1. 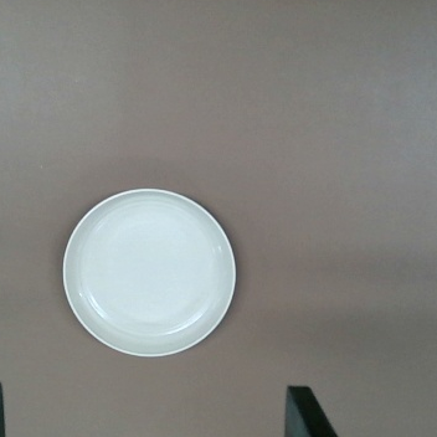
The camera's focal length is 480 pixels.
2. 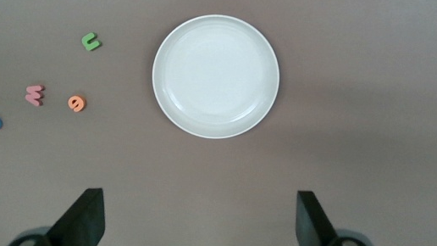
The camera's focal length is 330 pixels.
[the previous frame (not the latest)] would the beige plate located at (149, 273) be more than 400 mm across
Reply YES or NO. NO.
